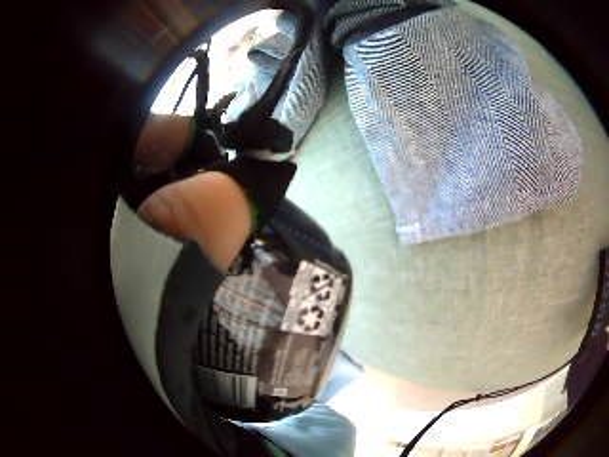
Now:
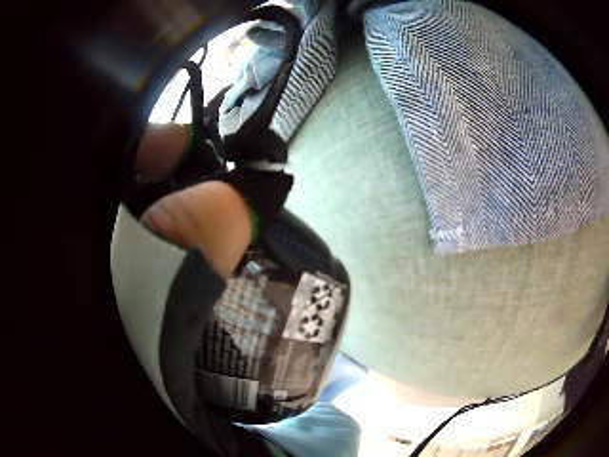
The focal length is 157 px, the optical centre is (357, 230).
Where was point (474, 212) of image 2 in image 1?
[427, 210]
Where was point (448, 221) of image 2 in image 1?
[407, 219]
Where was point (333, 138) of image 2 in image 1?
[324, 157]
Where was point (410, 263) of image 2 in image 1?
[384, 255]
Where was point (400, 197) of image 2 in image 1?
[374, 202]
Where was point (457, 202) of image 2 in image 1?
[413, 204]
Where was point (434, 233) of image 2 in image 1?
[398, 228]
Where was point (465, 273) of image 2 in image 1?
[428, 261]
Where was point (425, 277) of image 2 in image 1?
[397, 265]
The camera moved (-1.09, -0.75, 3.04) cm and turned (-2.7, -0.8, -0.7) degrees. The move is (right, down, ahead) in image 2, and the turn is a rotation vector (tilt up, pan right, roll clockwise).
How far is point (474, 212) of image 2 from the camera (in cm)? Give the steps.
In image 1: (427, 210)
Lens distortion: too large to triangulate
Depth by eye ≈ 6.3 cm
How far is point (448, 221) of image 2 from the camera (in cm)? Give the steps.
In image 1: (407, 219)
Lens distortion: too large to triangulate
Depth by eye ≈ 7.2 cm
